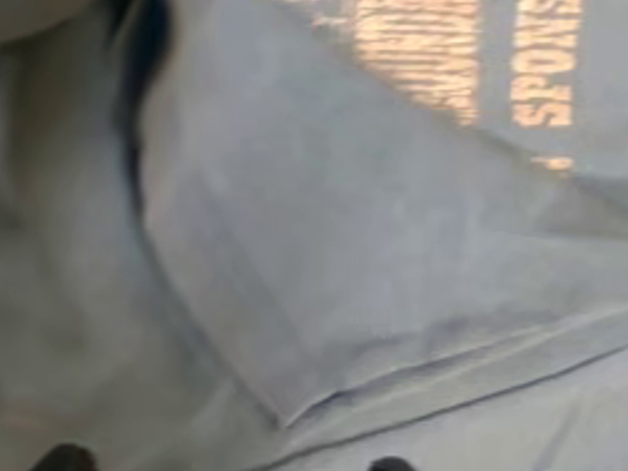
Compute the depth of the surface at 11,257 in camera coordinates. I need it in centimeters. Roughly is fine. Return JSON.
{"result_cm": 15}
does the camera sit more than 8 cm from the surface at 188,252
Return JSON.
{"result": true}
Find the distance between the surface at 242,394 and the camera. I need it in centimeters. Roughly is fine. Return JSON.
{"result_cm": 17}
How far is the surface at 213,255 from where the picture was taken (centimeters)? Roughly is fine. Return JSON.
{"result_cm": 16}
